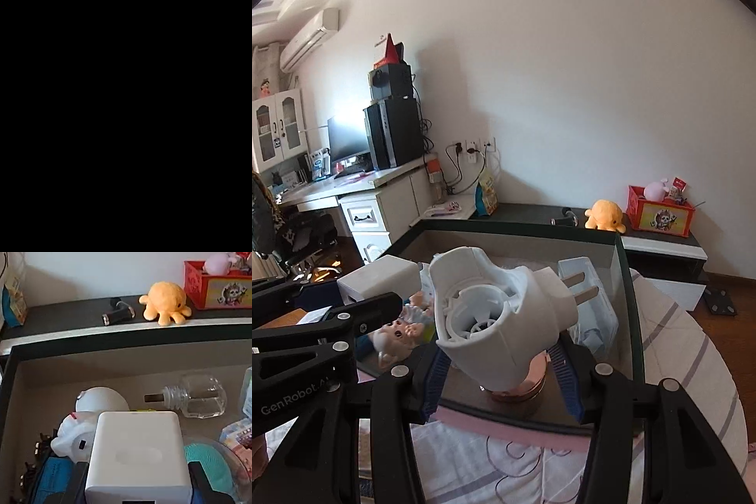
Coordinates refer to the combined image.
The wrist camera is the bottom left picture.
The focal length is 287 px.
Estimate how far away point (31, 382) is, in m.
0.279
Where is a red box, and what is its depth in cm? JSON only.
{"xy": [224, 286], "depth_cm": 109.7}
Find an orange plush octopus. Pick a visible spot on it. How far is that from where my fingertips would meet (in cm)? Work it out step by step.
Where the fingertips would meet: at (135, 470), depth ≈ 13.1 cm
Orange plush octopus: at (165, 302), depth ≈ 102.1 cm
Ahead = object depth − fingertip depth = 102.1 − 13.1 = 89.0 cm
Right of the fingertips ≈ 11.2 cm
Down from the fingertips ≈ -38.3 cm
Distance = √(ahead² + right² + down²) = √(89.0² + 11.2² + (-38.3)²) = 97.5 cm
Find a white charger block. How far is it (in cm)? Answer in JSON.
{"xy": [137, 467], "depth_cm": 10.5}
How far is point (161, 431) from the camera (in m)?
0.120
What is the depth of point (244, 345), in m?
0.310
